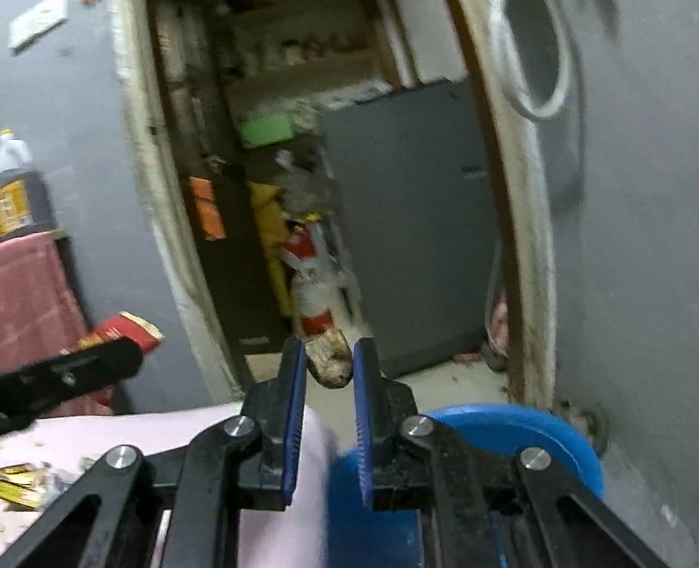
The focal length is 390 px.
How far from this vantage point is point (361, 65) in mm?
1760

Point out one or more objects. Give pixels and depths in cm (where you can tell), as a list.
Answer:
- small brown scrap [329,364]
- blue bin [520,434]: 36.2 cm

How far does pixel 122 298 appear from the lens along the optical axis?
69.2 centimetres

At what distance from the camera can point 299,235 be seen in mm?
1627

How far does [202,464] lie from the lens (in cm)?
6.6

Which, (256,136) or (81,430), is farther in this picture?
(256,136)

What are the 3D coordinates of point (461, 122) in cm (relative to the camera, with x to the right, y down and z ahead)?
(33.6, -46.9, 102.2)

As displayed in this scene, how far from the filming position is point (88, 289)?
2.219 feet

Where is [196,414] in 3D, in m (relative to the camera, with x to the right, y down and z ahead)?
(-0.158, 0.139, 0.363)

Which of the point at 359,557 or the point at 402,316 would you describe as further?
the point at 402,316

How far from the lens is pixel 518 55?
595mm

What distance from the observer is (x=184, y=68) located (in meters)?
1.27

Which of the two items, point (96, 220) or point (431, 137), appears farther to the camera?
point (431, 137)

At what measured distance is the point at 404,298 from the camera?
1.14m

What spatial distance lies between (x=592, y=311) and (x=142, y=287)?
0.96 m

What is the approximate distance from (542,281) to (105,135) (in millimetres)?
951

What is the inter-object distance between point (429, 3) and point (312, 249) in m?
1.13

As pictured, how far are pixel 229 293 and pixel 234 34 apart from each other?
1.36 metres
